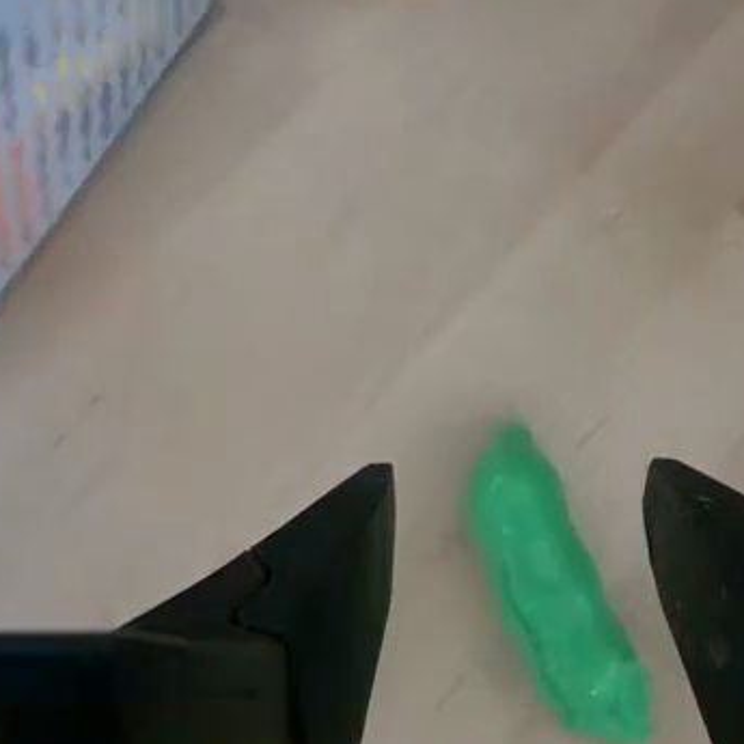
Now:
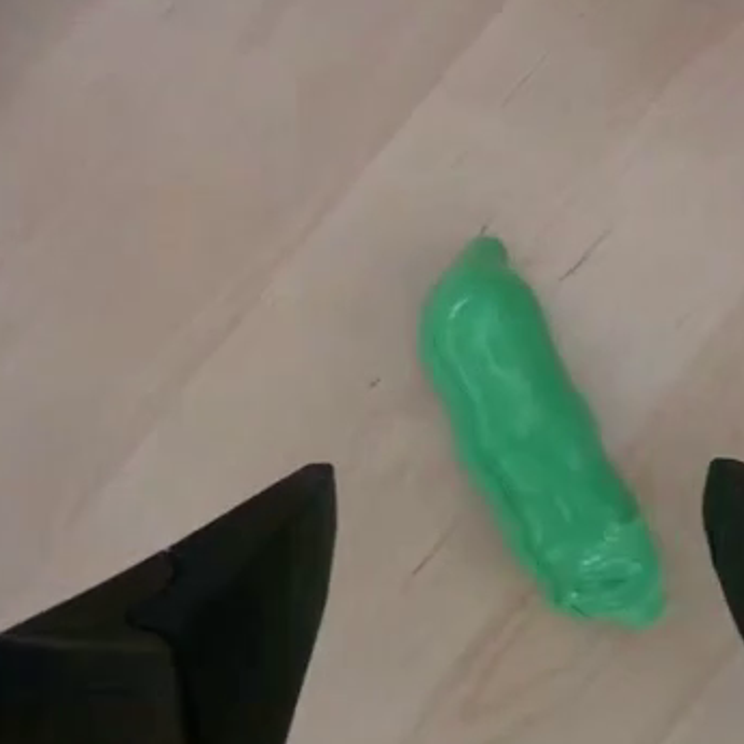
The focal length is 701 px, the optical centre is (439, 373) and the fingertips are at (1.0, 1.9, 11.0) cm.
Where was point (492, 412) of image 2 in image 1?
[521, 565]
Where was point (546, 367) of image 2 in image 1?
[561, 527]
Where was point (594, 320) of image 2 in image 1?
[593, 488]
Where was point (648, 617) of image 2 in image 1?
[638, 736]
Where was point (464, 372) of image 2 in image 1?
[498, 529]
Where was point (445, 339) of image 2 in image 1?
[485, 503]
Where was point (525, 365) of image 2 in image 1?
[545, 524]
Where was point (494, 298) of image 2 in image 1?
[522, 468]
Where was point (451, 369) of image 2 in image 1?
[488, 527]
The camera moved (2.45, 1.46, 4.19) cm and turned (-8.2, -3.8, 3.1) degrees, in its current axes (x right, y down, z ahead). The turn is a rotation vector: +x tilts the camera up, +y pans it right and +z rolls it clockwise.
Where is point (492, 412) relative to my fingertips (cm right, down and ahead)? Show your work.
Same point in image 1: (521, 565)
Lens distortion: small
Corrected for the turn = (521, 565) rotated by (8.2, 3.8, -3.1) degrees = (573, 456)
Shift in x = 573 - 492 = 81 px
Pixels from centre = 573 - 439 = 134 px
Depth = (focal length · move right - pixels from centre · move ahead) / shift = (701 · 2.45 - 134 · 4.19) / 81 = (1717.45 - 561.46) / 81 = 1155.99 / 81 = 14.3 cm
Right of the camera = (x - centre x) · depth / focal length = (492 - 439) · 14.3 / 701 = 1.1 cm
Down from the camera = (y - centre y) · depth / focal length = (412 - 373) · 14.3 / 701 = 0.8 cm
Offset = (right, down, depth) - fingertips = (1.1, 0.8, 14.3) - (1.0, 1.9, 11.0) = (0.1, -1.1, 3.3) cm
Is that point where the fingertips would close? no
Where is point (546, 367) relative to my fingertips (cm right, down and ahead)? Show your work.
Same point in image 1: (561, 527)
Lens distortion: small
Corrected for the turn = (561, 527) rotated by (8.2, 3.8, -3.1) degrees = (612, 418)
Shift in x = 612 - 546 = 66 px
Pixels from centre = 612 - 439 = 173 px
Depth = (focal length · move right - pixels from centre · move ahead) / shift = (701 · 2.45 - 173 · 4.19) / 66 = (1717.45 - 724.87) / 66 = 992.58 / 66 = 15.0 cm
Right of the camera = (x - centre x) · depth / focal length = (546 - 439) · 15.0 / 701 = 2.3 cm
Down from the camera = (y - centre y) · depth / focal length = (367 - 373) · 15.0 / 701 = -0.1 cm
Offset = (right, down, depth) - fingertips = (2.3, -0.1, 15.0) - (1.0, 1.9, 11.0) = (1.3, -2.0, 4.0) cm
Is that point where the fingertips would close? no
